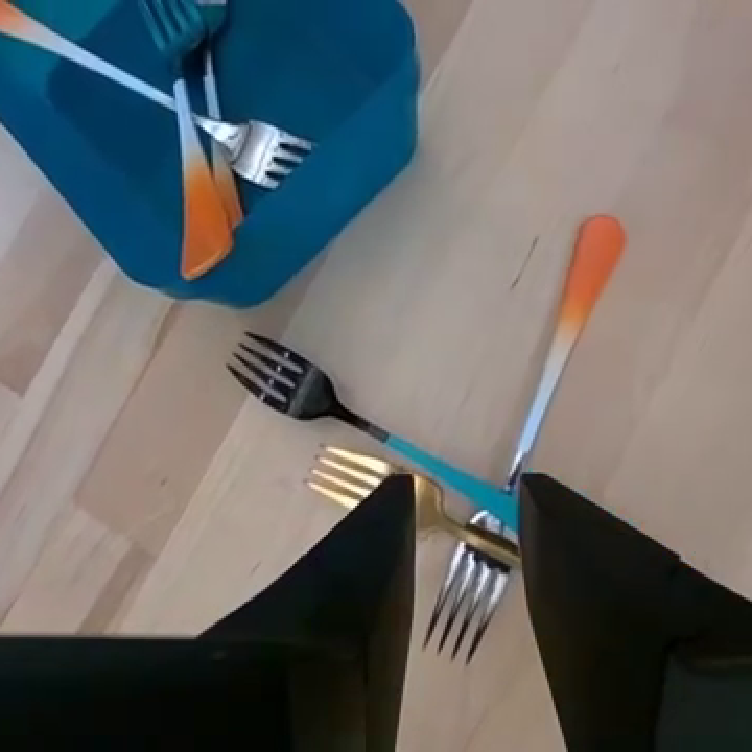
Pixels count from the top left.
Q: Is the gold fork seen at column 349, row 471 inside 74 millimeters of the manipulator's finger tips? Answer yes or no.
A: No
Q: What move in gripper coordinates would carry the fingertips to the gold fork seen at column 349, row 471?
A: 31 millimeters to the left, 67 millimeters down, 140 millimeters forward
